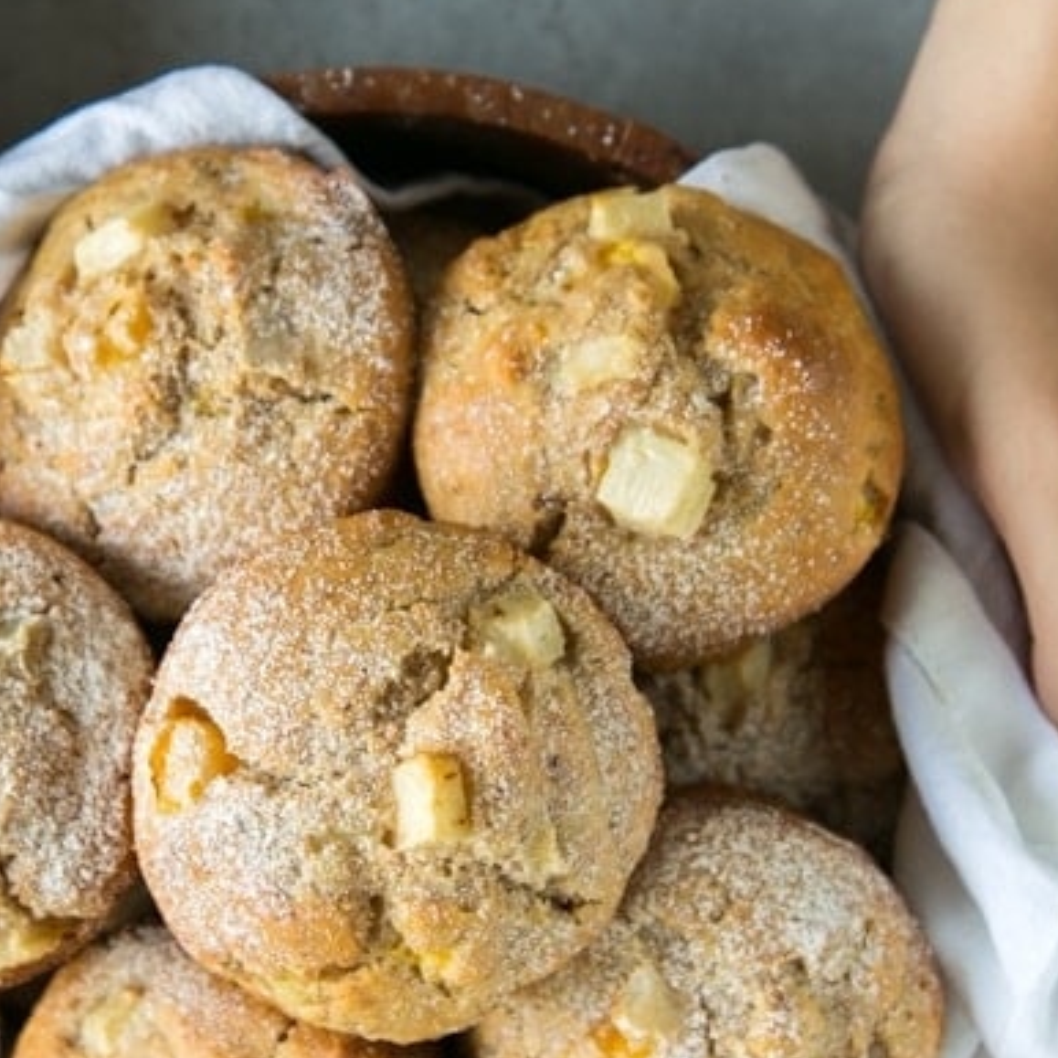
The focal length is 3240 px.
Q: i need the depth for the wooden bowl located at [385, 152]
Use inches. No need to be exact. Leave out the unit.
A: 21
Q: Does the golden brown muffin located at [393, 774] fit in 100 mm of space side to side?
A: Yes.
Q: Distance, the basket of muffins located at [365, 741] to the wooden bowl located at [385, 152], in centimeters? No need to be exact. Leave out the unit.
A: 12
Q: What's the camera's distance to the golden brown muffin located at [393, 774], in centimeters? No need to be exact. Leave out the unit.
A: 44
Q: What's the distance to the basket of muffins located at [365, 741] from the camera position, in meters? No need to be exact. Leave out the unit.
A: 0.44
